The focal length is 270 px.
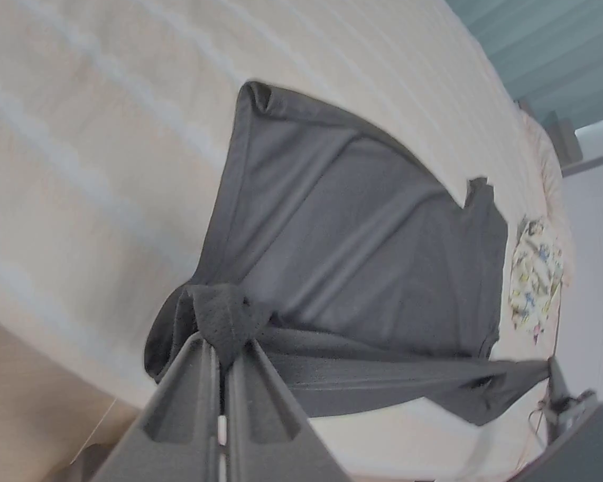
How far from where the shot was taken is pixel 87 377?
12.8 cm

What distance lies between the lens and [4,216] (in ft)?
0.32

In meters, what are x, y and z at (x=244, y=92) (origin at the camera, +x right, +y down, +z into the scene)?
(-0.043, -0.125, 0.207)

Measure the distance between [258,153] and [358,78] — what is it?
20.0cm

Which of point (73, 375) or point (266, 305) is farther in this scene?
point (266, 305)

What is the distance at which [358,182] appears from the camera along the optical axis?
0.894 ft

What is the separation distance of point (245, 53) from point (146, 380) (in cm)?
28.0

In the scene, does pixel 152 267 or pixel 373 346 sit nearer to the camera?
pixel 152 267

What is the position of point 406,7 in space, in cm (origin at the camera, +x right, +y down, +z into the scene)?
(28.4, -51.7, 50.7)

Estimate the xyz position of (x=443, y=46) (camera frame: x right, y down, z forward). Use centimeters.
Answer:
(39.8, -46.8, 58.9)

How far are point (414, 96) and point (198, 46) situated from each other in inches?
13.69

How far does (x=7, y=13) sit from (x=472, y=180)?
0.65 m

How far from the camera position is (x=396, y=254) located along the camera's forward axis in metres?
0.30

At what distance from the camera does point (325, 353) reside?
22.4 centimetres

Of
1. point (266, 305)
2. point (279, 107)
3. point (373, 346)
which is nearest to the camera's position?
point (266, 305)

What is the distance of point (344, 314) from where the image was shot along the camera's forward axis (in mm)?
243

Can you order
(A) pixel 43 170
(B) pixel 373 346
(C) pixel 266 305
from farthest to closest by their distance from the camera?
1. (B) pixel 373 346
2. (C) pixel 266 305
3. (A) pixel 43 170

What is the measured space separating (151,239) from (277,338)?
112 millimetres

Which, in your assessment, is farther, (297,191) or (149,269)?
(297,191)

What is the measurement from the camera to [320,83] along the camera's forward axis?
0.27m

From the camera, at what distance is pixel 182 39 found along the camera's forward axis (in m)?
0.18

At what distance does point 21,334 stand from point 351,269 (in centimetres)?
25.0

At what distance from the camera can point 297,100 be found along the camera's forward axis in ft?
0.77
